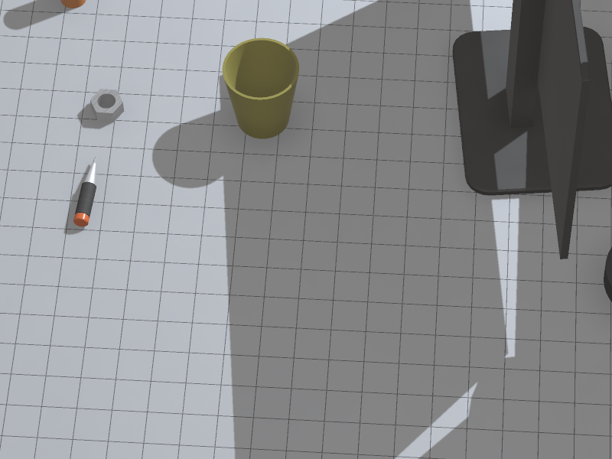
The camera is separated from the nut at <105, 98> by 2.95m.
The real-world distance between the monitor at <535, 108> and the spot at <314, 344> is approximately 0.39m.
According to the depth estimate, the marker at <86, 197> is 2.87m from the camera.
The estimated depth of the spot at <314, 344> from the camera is 2.78m.
